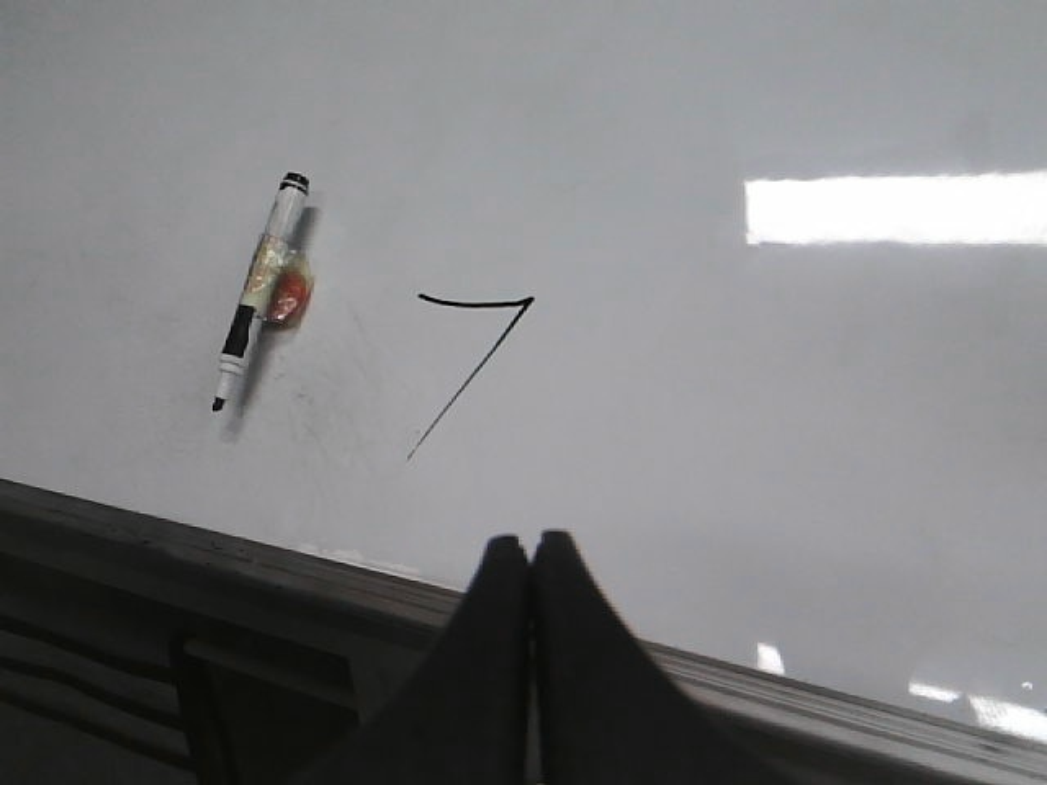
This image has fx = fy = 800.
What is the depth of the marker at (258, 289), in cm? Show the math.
True size ≈ 13.8 cm
Endpoints: (215, 411), (300, 174)
Size in pixels = √((300 - 215)² + (411 - 174)²) = 252 px
Distance from the camera = focal length × true size / size in pixels = 800 × 13.8 / 252 = 43.8 cm
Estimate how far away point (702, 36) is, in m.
0.398
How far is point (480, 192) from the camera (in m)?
0.423
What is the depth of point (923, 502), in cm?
30.4
